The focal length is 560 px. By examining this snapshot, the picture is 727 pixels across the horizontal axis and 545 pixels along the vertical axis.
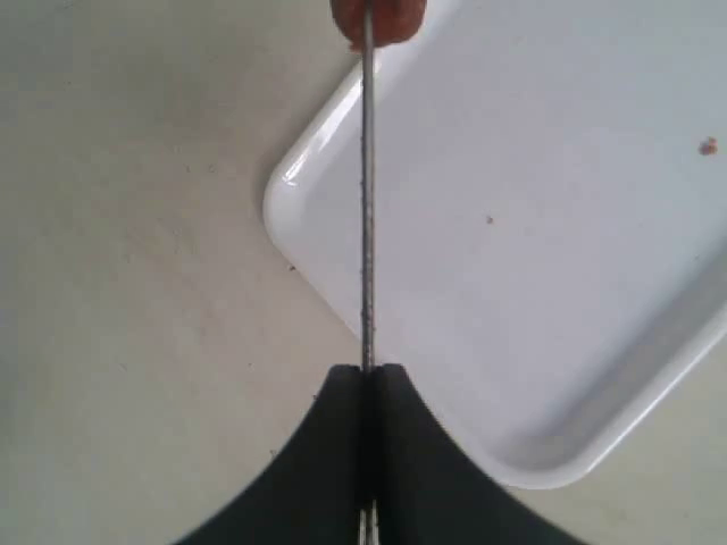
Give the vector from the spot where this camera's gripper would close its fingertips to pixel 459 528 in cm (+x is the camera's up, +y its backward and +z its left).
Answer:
(0.2, 5.7, -0.9)

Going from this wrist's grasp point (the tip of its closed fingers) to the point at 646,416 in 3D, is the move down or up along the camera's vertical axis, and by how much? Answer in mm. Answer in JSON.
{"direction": "down", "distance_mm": 26}

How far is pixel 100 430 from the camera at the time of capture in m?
0.320

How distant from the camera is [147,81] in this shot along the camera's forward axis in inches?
14.25

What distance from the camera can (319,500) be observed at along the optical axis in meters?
0.070

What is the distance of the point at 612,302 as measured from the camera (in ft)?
0.704

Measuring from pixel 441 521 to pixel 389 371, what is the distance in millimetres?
47

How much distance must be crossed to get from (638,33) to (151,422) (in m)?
0.299

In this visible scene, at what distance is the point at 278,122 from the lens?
30.6 cm

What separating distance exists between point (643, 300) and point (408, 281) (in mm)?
94

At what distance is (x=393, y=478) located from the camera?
76 millimetres

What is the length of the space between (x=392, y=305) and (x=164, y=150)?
18.2 centimetres

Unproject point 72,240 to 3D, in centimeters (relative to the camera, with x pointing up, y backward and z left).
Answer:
(0.6, -36.4, 18.7)

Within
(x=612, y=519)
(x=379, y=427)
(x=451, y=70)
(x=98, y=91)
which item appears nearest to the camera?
(x=379, y=427)

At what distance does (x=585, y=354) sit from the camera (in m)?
0.215

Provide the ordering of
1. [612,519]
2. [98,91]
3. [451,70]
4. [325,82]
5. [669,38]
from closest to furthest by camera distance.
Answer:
[612,519]
[669,38]
[451,70]
[325,82]
[98,91]

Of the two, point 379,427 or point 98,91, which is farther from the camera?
point 98,91

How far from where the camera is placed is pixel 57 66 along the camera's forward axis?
40.8cm

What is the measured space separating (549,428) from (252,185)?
19.0 cm

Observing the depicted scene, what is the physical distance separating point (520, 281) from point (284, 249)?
0.119m

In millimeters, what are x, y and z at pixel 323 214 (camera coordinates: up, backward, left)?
(18, -281, 19)

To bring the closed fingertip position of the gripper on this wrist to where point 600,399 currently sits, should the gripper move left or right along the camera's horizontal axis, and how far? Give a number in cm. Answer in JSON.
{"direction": "right", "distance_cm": 8.5}

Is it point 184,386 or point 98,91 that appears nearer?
point 184,386

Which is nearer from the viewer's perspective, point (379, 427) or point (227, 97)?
point (379, 427)

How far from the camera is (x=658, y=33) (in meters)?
0.226

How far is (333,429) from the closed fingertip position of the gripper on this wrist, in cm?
3.2

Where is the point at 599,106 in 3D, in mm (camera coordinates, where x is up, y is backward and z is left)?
(59, -231, -97)
